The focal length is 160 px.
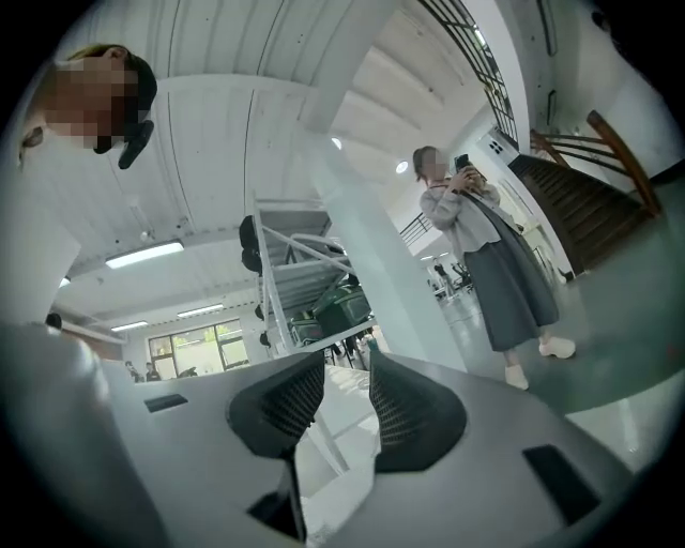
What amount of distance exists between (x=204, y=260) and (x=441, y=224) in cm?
330.8

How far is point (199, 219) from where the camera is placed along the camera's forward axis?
1626mm

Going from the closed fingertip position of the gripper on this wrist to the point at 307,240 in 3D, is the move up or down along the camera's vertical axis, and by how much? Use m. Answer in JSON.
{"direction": "up", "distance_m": 0.253}

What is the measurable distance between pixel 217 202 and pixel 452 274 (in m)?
6.274

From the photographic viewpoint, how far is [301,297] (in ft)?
4.637

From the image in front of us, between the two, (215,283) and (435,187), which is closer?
(435,187)

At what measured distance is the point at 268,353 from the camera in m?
4.128

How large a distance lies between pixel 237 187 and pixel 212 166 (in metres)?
0.391

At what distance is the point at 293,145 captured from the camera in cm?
136.9

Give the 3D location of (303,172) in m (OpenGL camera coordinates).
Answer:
(-0.508, 1.257, -1.804)

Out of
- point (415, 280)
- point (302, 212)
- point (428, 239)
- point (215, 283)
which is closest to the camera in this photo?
point (415, 280)

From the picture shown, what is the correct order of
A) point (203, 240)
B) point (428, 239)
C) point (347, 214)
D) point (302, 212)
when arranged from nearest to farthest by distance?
point (347, 214), point (302, 212), point (203, 240), point (428, 239)

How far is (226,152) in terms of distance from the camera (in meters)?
1.154

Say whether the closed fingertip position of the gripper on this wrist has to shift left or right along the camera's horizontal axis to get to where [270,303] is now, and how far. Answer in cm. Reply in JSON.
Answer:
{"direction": "left", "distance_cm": 55.5}

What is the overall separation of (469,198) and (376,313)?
807 mm

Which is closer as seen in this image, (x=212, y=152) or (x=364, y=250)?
(x=364, y=250)

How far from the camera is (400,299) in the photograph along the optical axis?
0.653m

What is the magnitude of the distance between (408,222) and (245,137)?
19.425ft

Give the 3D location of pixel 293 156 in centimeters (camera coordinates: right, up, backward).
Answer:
(-56.8, 131.9, -155.6)

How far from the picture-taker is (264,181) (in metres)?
1.675

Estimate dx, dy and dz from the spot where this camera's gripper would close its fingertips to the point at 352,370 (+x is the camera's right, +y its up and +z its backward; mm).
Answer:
(88, -858, -1259)

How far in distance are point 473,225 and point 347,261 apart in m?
0.741

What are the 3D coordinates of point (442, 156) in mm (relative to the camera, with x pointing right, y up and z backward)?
(632, 746, -807)

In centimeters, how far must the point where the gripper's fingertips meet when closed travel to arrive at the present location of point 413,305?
64.4

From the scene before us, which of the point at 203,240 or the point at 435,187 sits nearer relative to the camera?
the point at 435,187

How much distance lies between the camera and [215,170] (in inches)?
49.28

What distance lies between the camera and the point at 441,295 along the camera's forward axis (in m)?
4.981
